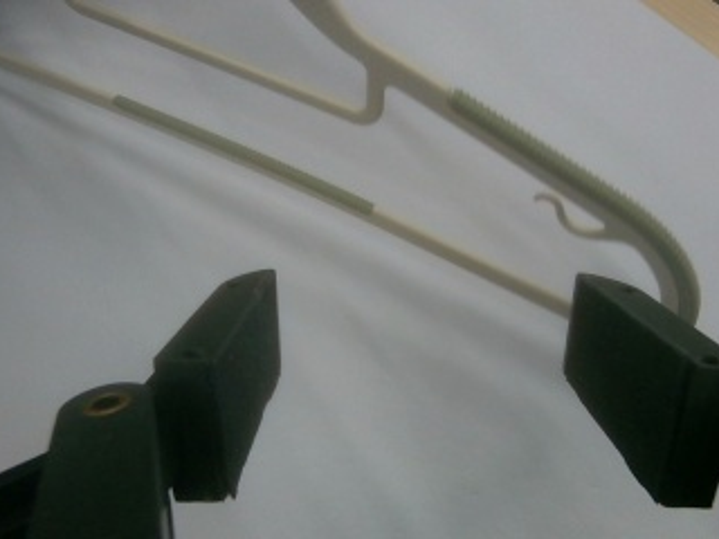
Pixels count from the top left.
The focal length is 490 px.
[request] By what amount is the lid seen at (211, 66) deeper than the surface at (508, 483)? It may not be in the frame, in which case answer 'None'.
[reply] None
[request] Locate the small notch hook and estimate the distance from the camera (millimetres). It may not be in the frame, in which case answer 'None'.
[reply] (565, 221), 255 millimeters
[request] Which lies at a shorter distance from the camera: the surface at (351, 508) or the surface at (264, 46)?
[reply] the surface at (351, 508)
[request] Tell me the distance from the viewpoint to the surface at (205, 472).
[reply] approx. 72 millimeters
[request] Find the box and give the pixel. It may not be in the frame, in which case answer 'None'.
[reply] None
